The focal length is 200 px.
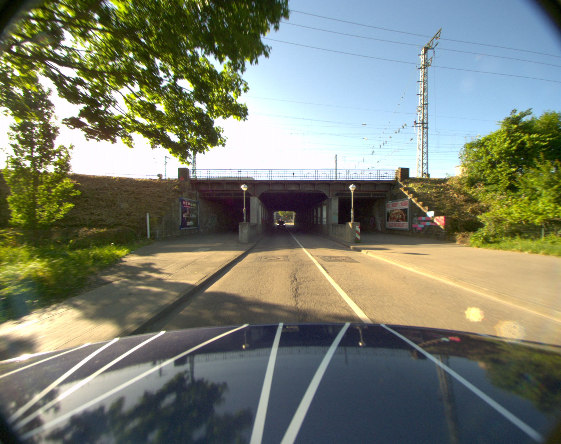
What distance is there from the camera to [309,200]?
27519 mm

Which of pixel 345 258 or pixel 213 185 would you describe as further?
pixel 213 185

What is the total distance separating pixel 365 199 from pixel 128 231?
863 inches

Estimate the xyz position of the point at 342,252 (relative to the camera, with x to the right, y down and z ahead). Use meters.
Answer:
(3.41, 1.60, 11.08)

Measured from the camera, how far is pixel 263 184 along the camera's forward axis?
813 inches

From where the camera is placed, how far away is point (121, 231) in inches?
426

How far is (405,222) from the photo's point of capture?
17.7 m

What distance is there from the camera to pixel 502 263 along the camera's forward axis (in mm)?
7070

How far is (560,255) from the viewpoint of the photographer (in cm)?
747

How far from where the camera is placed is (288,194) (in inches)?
825

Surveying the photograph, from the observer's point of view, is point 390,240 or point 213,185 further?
point 213,185

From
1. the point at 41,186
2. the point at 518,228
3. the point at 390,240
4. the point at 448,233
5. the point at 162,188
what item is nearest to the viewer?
the point at 41,186

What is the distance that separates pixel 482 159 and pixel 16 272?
25.8 m

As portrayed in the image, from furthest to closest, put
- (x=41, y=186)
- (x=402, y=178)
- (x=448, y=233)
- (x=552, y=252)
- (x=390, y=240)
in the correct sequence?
(x=402, y=178)
(x=390, y=240)
(x=448, y=233)
(x=41, y=186)
(x=552, y=252)

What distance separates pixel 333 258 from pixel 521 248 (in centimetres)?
820

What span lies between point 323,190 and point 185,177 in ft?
45.7

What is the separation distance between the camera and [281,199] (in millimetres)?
25216

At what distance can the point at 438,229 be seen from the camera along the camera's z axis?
14101 millimetres

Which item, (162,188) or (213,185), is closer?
(162,188)

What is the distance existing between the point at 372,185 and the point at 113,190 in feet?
77.8

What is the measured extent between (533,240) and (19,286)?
1961cm

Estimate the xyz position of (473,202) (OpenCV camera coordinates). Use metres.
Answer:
(14.92, -1.65, 15.31)

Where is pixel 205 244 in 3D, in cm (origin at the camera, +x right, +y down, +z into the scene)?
(-520, 138, 1347)
